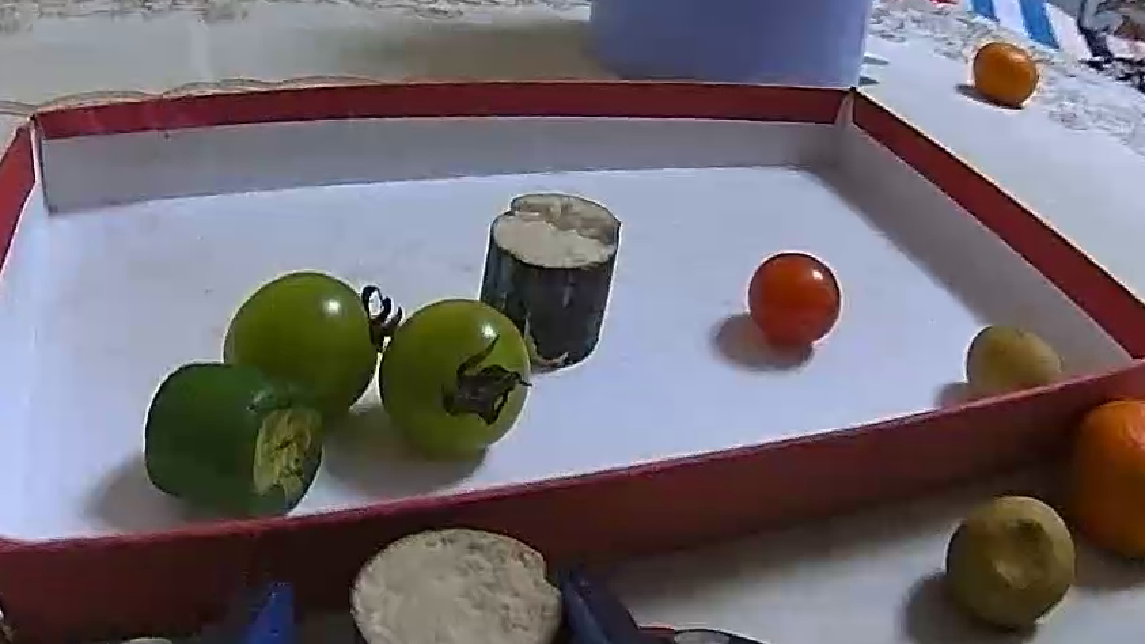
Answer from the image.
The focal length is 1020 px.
### what's the real distance the green tomato at (x=452, y=366) to the red tomato at (x=792, y=292)
I need it in centimetres.
roughly 11.0cm

### Find the true width of the green tomato at (x=452, y=366). I need it in centimetres.
About 3.1cm across.

### Can you see whether the yellowish fruit at (x=1012, y=556) or the red-rimmed white tray at (x=121, y=231) is farther from the camera?
Probably the red-rimmed white tray.

### How far back from the lens is the small orange fruit at (x=1140, y=470) (centimetres)?
20.2cm, roughly.

